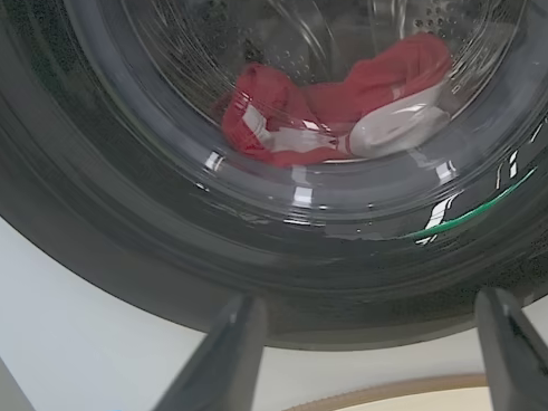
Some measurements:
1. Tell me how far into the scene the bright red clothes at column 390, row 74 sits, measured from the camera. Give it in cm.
42.4cm
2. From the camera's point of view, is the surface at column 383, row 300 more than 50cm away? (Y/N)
N
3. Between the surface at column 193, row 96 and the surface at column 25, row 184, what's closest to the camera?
The surface at column 25, row 184
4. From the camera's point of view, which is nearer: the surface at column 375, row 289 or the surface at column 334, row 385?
The surface at column 375, row 289
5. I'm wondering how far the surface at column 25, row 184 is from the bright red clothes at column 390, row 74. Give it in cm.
26.1cm
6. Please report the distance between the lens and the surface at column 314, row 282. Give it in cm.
36.8cm
